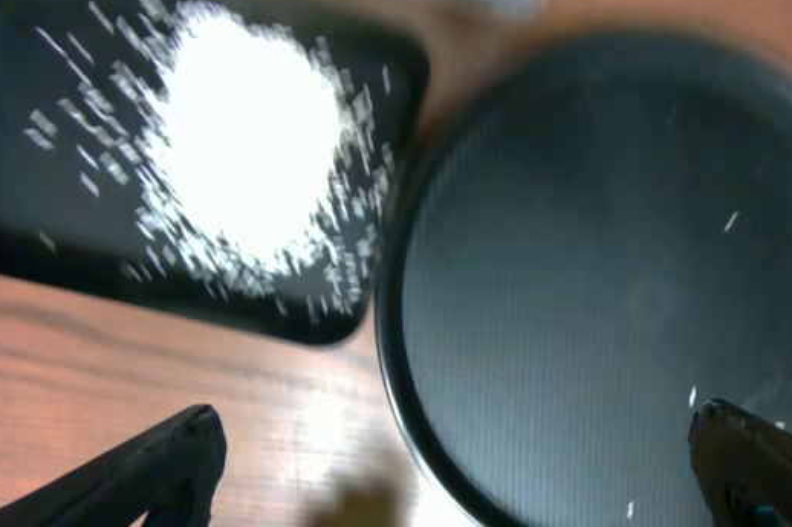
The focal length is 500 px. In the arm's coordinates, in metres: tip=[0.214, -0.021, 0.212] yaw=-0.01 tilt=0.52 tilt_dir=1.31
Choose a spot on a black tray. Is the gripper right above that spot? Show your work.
Black tray: at (29, 200)
Spot straight below the gripper: (411, 320)
Error right in the picture ≈ -0.226 m
Error up in the picture ≈ 0.070 m
Picture right, in the arm's axes = (cos(yaw), sin(yaw)) = (cos(-0.01), sin(-0.01)) = (1.000, -0.010)
Picture up, in the arm's axes = (-sin(yaw), cos(yaw)) = (0.010, 1.000)
Move = error right × picture right + error up × picture up = -0.226 × (1.000, -0.010) + 0.070 × (0.010, 1.000) = (-0.225, 0.072) m
New position = tip + move = (0.214, -0.021) + (-0.225, 0.072) = (-0.011, 0.051) m
Distance to move = √((-0.225)² + 0.072²) = 0.236 m
Lined up (within 0.02 m)? 0.236 ≥ 0.02, so no
